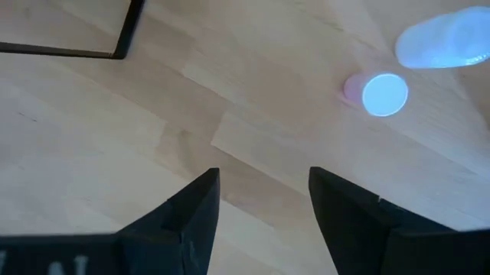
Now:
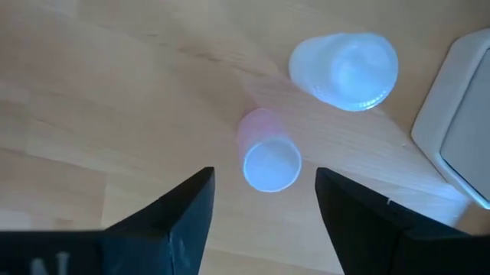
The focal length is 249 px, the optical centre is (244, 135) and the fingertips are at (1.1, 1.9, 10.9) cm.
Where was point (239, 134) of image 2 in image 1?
[346, 85]
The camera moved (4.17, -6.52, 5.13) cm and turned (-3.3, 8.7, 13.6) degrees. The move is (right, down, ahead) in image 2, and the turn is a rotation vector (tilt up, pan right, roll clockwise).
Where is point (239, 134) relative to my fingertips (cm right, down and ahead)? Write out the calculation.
Match in image 1: (346, 85)
Lens distortion: small
With the camera's turn undone = (346, 85) rotated by (3.3, -8.7, -13.6) degrees = (290, 55)
Parallax in y = 55 - 134 = -79 px
Pixels from centre = 55 - 135 = -80 px
Depth = (focal length · move down - pixels from centre · move ahead) / parallax = (249 · (-6.52) - (-80) · 5.13) / (-79) = (-1623.48 - (-410.4)) / (-79) = -1213.08 / (-79) = 15.4 cm
Right of the camera = (x - centre x) · depth / focal length = (239 - 244) · 15.4 / 249 = -0.3 cm
Down from the camera = (y - centre y) · depth / focal length = (134 - 135) · 15.4 / 249 = -0.1 cm
Offset = (right, down, depth) - fingertips = (-0.3, -0.1, 15.4) - (1.1, 1.9, 10.9) = (-1.4, -2.0, 4.5) cm
Is that point where the fingertips would close? no
